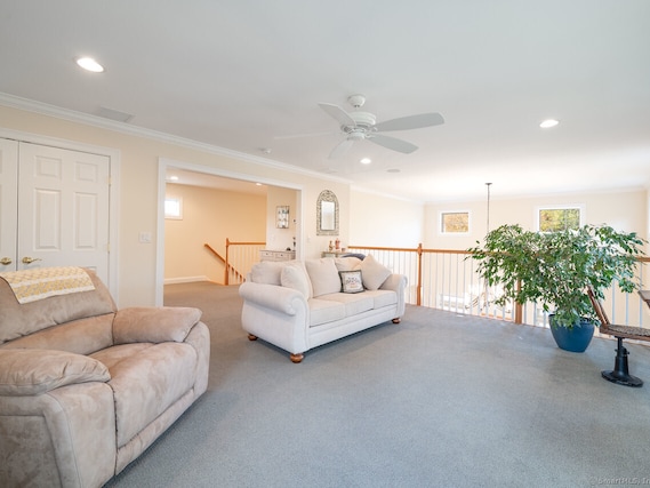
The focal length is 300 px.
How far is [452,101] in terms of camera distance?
9.36 ft

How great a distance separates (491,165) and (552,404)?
13.4 feet

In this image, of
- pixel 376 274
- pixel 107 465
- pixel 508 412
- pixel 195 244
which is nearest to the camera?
pixel 107 465

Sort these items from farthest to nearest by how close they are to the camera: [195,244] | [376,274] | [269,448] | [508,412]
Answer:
1. [195,244]
2. [376,274]
3. [508,412]
4. [269,448]

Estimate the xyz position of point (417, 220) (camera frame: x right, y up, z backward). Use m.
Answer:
(3.12, 0.81, -10.13)

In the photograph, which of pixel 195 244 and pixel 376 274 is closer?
pixel 376 274

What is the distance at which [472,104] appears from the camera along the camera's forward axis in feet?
9.56

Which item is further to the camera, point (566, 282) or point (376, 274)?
point (376, 274)

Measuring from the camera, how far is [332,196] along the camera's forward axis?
6516mm

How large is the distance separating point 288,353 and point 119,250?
2385 mm

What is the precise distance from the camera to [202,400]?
221 cm

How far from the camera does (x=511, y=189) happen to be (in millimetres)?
7487

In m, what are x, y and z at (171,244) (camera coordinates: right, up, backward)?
(-3.79, 0.00, -7.28)

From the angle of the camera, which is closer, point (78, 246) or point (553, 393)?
point (553, 393)

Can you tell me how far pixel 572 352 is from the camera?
10.7 feet

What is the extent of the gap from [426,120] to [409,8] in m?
0.84

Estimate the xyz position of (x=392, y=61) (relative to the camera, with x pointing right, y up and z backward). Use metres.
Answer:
(0.50, 1.36, -2.22)

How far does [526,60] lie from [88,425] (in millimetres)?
3396

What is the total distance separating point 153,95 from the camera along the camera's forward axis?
280 cm

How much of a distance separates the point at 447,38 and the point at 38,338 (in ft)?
10.4

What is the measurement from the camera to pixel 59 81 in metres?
2.55

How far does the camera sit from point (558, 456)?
1713 millimetres

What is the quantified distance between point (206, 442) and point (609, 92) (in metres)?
4.14
